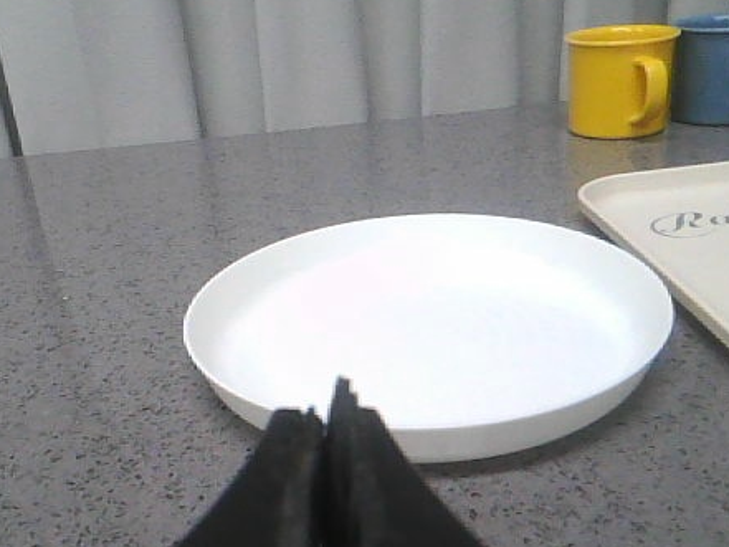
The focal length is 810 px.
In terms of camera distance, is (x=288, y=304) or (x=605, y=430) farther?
(x=288, y=304)

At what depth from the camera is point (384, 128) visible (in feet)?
2.300

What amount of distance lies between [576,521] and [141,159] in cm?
51.9

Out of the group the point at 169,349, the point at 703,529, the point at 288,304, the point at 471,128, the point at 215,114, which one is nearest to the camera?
the point at 703,529

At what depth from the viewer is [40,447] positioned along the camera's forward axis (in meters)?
0.281

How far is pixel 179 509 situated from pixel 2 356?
0.150 meters

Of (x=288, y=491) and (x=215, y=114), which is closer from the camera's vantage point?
(x=288, y=491)

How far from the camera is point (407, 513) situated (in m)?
0.087

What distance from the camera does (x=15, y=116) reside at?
0.679m

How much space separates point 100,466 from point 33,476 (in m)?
0.022

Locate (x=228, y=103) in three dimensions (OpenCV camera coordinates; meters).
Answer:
(-0.120, -0.151, 0.715)

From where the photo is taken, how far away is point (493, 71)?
2.370 feet

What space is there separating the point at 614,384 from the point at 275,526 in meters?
0.192

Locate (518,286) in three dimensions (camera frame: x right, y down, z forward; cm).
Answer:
(7.0, 0.6, 37.1)

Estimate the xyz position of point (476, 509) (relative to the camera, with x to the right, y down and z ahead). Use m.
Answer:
(0.032, 0.068, 0.236)

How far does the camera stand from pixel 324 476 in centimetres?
10.9

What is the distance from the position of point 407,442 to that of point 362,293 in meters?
0.139

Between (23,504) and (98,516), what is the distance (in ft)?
0.091

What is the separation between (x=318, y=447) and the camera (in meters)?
0.108

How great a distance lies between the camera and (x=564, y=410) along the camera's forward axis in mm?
250

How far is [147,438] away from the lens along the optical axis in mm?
281

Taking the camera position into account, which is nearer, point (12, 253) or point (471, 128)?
point (12, 253)

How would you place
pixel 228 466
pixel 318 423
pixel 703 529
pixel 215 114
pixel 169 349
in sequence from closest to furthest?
pixel 318 423 → pixel 703 529 → pixel 228 466 → pixel 169 349 → pixel 215 114
